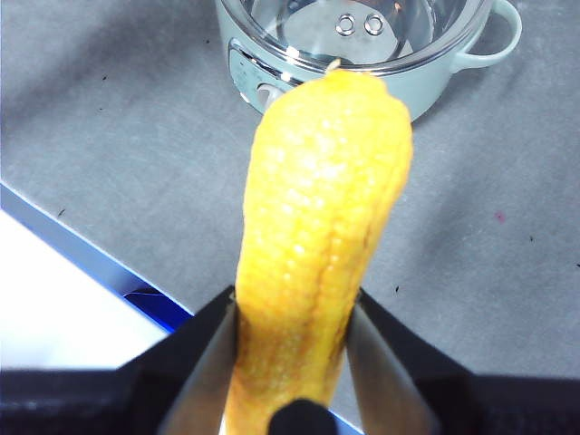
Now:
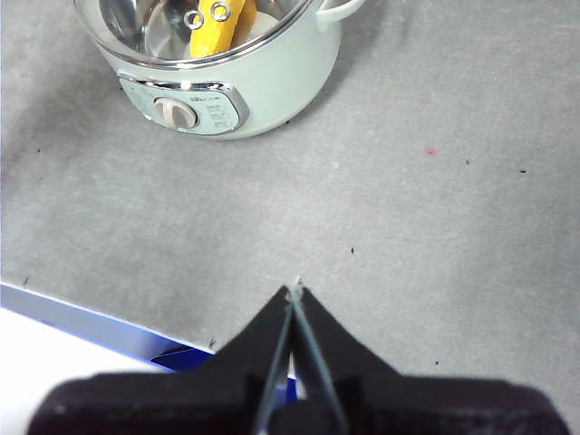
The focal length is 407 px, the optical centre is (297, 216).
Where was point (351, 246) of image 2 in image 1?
[395, 285]
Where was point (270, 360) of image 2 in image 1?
on the gripper
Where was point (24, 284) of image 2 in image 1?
[59, 215]
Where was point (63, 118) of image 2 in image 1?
[139, 52]
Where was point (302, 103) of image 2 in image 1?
hidden
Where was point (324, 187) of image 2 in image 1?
[387, 216]
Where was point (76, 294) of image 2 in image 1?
[111, 243]
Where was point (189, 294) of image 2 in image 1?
[226, 281]
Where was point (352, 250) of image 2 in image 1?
[397, 289]
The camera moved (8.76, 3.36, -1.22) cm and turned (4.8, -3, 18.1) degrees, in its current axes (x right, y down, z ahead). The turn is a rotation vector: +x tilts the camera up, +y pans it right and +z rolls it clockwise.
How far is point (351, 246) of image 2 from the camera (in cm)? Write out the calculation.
Same point in image 1: (395, 285)
Lens distortion: small
Without the rotation = (395, 285) rotated by (-4.8, 3, -18.1) degrees = (442, 283)
Shift in x = 442 - 351 = 91 px
Pixels from centre = 442 - 297 = 145 px
Depth = (focal length × move right - pixels from centre × move ahead) / shift = (407 × 8.76 - 145 × (-1.22)) / 91 = (3565.32 - (-176.9)) / 91 = 3742.22 / 91 = 41.1 cm
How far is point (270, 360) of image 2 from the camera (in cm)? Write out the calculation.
Same point in image 1: it moves with the camera, so can't triangulate
Depth ≈ 8.3 cm
